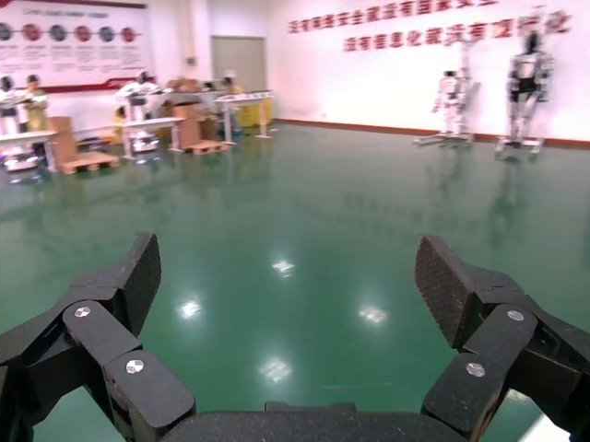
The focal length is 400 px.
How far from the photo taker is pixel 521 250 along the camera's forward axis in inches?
119.62

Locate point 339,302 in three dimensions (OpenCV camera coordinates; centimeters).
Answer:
(27.0, 50.2, 248.8)

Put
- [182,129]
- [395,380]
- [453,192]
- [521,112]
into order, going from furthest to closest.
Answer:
[182,129]
[521,112]
[453,192]
[395,380]

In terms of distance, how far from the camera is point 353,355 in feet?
6.71

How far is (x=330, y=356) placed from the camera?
2.03 meters

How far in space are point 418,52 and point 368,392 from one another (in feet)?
21.06

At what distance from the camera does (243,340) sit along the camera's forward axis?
85.03 inches

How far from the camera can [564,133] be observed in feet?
19.14

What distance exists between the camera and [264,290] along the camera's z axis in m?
2.63

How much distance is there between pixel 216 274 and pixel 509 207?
280.1 cm

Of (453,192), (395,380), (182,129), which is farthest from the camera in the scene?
(182,129)

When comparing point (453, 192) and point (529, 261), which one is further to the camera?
point (453, 192)

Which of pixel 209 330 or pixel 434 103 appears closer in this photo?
pixel 209 330

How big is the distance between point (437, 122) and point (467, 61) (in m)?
1.01

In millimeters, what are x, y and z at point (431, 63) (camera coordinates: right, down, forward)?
(2226, -2573, 6751)

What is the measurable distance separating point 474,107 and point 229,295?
5.56 metres

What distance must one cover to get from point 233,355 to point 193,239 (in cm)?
155.2

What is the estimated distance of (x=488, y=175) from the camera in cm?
487.8

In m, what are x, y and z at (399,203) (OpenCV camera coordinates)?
(1.022, -0.166, 4.044)

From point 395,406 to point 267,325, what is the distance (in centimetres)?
82.3

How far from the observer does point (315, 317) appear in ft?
7.73

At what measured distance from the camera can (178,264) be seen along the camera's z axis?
117.01 inches
